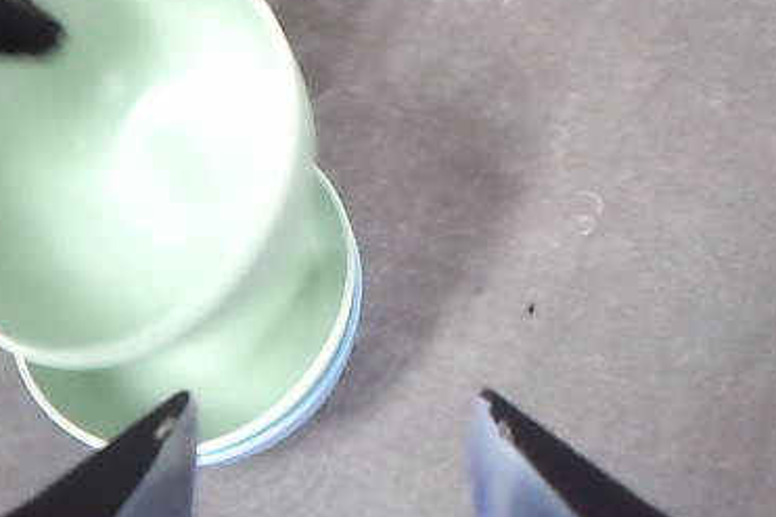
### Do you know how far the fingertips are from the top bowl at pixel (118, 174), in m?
0.234 m in a straight line.

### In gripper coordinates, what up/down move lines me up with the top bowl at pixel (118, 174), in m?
Shift 0.033 m down.

